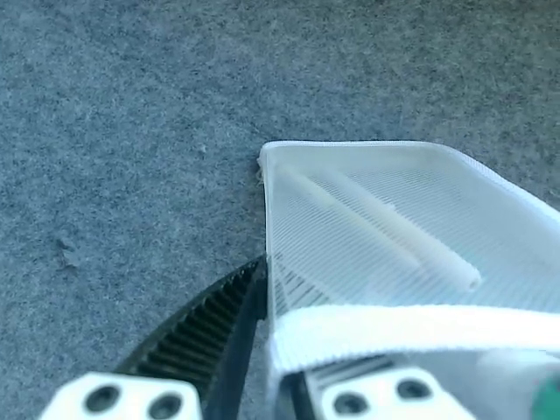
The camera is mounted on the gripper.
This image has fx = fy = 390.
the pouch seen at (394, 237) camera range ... 22.6 cm
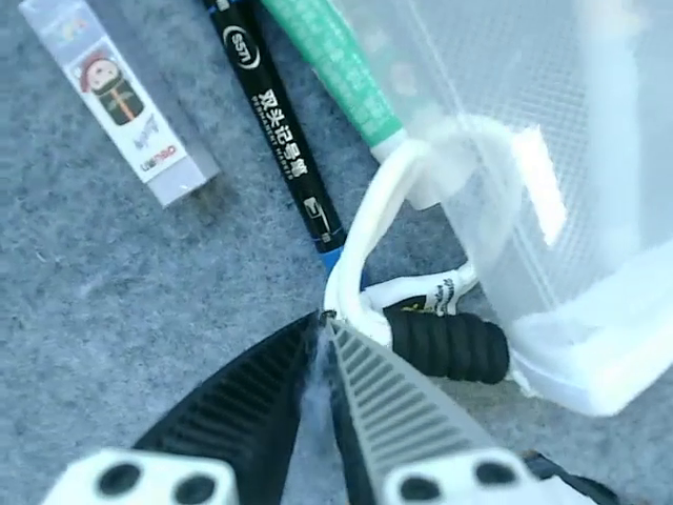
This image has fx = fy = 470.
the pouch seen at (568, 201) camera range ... 13.9 cm
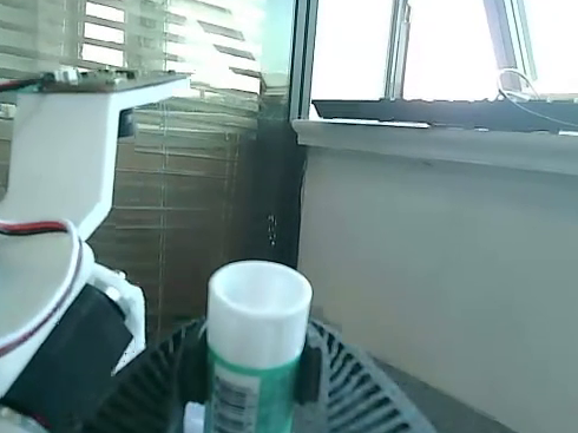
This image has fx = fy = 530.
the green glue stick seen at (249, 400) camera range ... 11.0 cm
